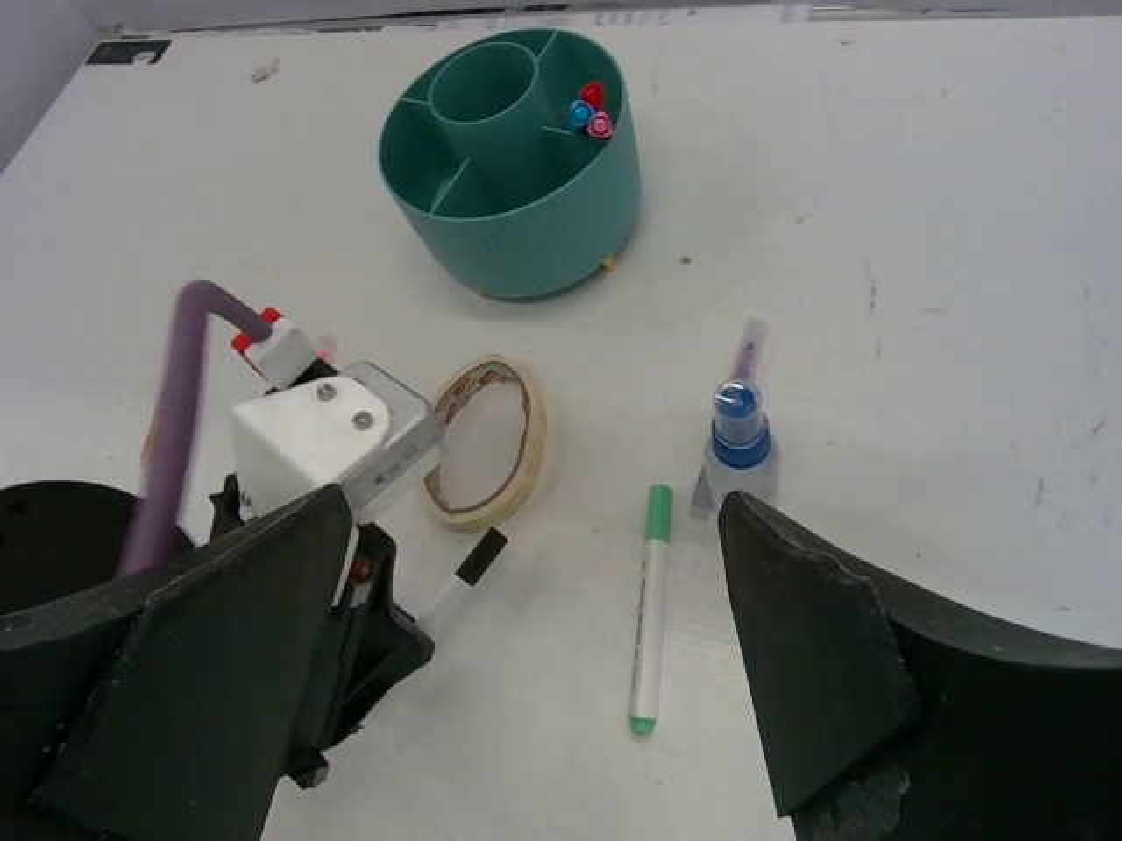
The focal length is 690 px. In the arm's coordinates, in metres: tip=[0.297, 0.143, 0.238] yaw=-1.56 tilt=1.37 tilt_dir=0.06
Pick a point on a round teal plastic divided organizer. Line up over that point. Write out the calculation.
Round teal plastic divided organizer: pixel (504, 235)
Where the gripper would land: (665, 662)
Offset right in the picture ≈ -0.062 m
Offset up in the picture ≈ 0.211 m
Picture right, in the arm's axes = (cos(yaw), sin(yaw)) = (cos(-1.56), sin(-1.56)) = (0.011, -1.000)
Picture up, in the arm's axes = (-sin(yaw), cos(yaw)) = (1.000, 0.011)
Move = offset right × picture right + offset up × picture up = -0.062 × (0.011, -1.000) + 0.211 × (1.000, 0.011) = (0.210, 0.064) m
Target = tip + move = (0.297, 0.143) + (0.210, 0.064) = (0.507, 0.207) m
Distance to move = √(0.210² + 0.064²) = 0.220 m
Lined up to begin with (within 0.02 m)? 0.220 ≥ 0.02, so no
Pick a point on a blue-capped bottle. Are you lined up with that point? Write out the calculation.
Blue-capped bottle: pixel (742, 454)
Where the gripper would land: (665, 662)
Offset right in the picture ≈ 0.047 m
Offset up in the picture ≈ 0.061 m
Picture right, in the arm's axes = (cos(yaw), sin(yaw)) = (cos(-1.56), sin(-1.56)) = (0.011, -1.000)
Picture up, in the arm's axes = (-sin(yaw), cos(yaw)) = (1.000, 0.011)
Move = offset right × picture right + offset up × picture up = 0.047 × (0.011, -1.000) + 0.061 × (1.000, 0.011) = (0.062, -0.046) m
Target = tip + move = (0.297, 0.143) + (0.062, -0.046) = (0.359, 0.097) m
Distance to move = √(0.062² + (-0.046)²) = 0.077 m
Lined up (within 0.02 m)? 0.077 ≥ 0.02, so no
